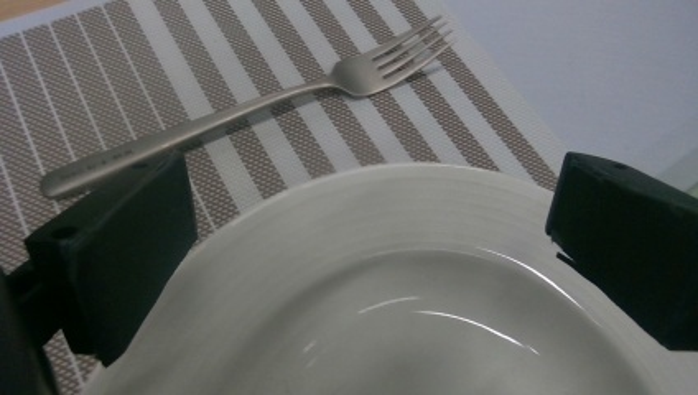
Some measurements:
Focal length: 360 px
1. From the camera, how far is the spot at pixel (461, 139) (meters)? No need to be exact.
0.17 meters
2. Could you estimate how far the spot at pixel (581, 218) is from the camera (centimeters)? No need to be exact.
8 centimeters
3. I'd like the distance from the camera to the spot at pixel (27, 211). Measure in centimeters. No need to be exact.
14 centimeters
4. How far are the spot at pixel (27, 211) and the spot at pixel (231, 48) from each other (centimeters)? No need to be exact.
11 centimeters
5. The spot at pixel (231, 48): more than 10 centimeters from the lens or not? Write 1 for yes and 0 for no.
1
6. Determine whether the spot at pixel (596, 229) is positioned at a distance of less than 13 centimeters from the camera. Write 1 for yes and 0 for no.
1
